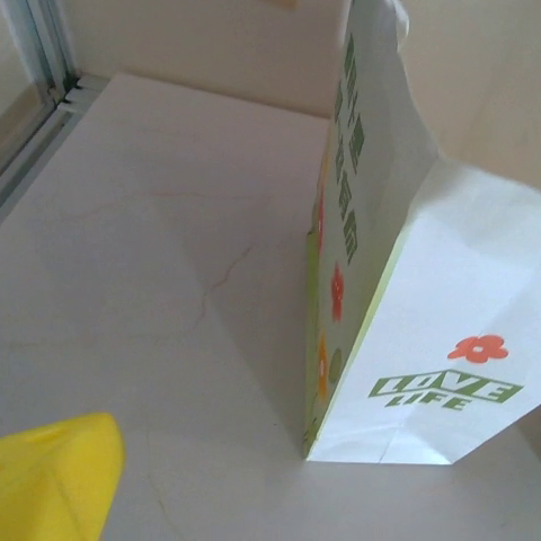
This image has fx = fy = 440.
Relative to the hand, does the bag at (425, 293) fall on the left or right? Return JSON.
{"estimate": "right"}
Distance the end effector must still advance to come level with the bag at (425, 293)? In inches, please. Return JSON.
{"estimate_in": 2.4}
